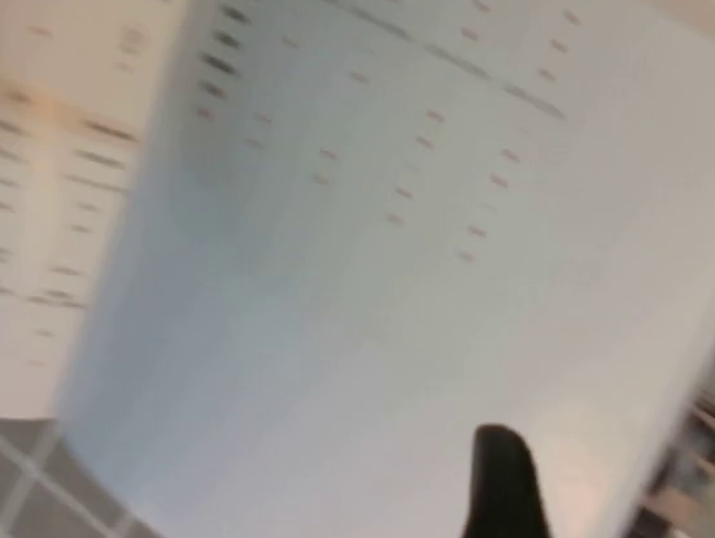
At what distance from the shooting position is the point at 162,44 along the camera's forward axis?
11.04 inches

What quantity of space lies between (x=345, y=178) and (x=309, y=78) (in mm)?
36

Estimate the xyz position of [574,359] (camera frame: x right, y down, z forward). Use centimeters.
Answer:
(7.5, 3.1, 27.3)

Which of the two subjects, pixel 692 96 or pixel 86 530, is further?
pixel 86 530

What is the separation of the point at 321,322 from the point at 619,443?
0.11 m

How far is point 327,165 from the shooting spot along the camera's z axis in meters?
0.28

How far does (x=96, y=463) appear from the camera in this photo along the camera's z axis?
0.32m

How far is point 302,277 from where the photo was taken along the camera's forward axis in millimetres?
292

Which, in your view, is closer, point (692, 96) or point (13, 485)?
point (692, 96)

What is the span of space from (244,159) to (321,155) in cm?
2.9

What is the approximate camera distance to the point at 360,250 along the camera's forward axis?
286 mm

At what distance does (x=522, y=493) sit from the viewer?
0.10 meters

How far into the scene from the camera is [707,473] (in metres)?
0.28

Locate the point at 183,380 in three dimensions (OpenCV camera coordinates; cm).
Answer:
(-6.8, 4.3, 30.8)

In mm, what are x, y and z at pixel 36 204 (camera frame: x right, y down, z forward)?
(-117, -23, 289)

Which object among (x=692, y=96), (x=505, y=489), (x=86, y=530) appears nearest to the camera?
(x=505, y=489)

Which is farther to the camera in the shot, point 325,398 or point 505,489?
point 325,398

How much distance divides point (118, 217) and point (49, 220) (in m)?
0.02

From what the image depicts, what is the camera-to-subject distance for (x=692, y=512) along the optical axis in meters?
0.28

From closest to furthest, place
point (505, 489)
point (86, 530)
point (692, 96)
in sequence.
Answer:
1. point (505, 489)
2. point (692, 96)
3. point (86, 530)

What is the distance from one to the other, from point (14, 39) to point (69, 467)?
180 mm

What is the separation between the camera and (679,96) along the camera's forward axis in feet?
0.82

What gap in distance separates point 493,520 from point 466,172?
188 millimetres
